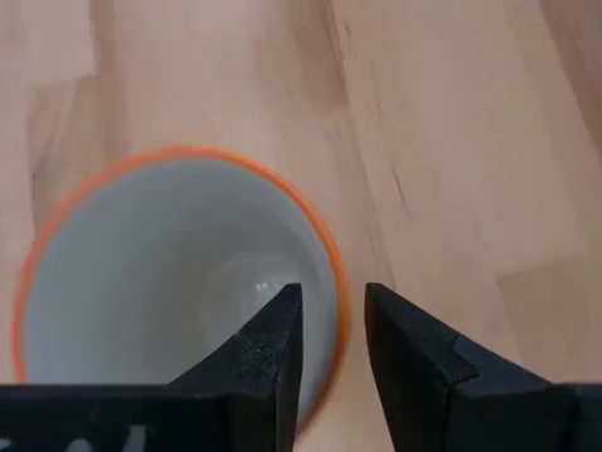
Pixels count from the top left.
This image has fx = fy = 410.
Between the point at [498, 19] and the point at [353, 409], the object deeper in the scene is the point at [498, 19].
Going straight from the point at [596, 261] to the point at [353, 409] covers 0.134 meters.
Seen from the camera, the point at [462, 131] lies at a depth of 0.209 meters.
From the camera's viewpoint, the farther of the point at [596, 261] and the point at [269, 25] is the point at [269, 25].
